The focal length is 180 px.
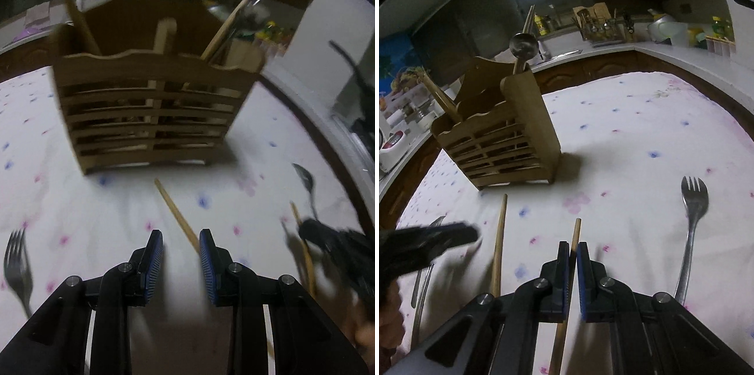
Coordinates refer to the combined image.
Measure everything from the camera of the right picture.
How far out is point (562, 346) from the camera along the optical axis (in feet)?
0.288

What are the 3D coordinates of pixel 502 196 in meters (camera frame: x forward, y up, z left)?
(0.248, -0.012, 0.091)

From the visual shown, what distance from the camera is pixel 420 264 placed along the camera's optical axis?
9.0 centimetres

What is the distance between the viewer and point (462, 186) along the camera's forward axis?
0.312 m

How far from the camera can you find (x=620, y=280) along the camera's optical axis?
127 mm

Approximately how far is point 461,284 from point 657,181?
25.2cm

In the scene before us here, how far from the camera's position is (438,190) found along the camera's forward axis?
34.9 centimetres

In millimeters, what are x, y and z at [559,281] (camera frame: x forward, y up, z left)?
(73, -41, 3)

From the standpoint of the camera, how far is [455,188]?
0.321 meters

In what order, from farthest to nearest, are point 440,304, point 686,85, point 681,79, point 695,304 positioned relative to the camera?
point 681,79 > point 686,85 > point 440,304 > point 695,304

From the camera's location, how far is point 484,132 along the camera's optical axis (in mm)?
193

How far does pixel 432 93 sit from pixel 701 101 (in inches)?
18.78

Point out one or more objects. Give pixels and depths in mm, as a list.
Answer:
- floral cloth-covered worktop (656, 174): 186 mm
- thin wooden chopstick (575, 233): 143 mm

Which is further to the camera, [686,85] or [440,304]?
[686,85]

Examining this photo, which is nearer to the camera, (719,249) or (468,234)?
(719,249)

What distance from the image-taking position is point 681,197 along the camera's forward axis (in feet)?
0.512

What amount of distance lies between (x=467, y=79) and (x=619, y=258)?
292 mm

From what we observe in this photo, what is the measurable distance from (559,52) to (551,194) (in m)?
1.652
